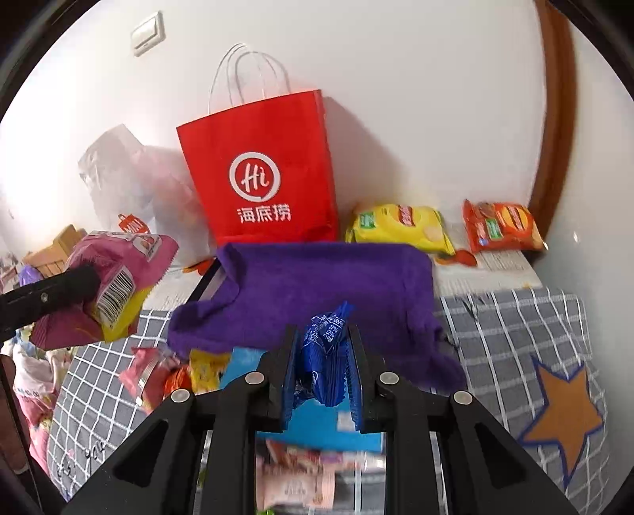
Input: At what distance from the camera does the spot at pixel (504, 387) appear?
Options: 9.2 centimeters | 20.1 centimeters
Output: 20.1 centimeters
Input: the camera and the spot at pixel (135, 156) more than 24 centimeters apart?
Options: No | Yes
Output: Yes
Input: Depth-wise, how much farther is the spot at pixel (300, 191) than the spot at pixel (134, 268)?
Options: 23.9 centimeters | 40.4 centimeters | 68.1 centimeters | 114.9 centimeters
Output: 23.9 centimeters
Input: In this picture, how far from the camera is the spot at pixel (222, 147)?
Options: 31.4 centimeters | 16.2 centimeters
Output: 31.4 centimeters
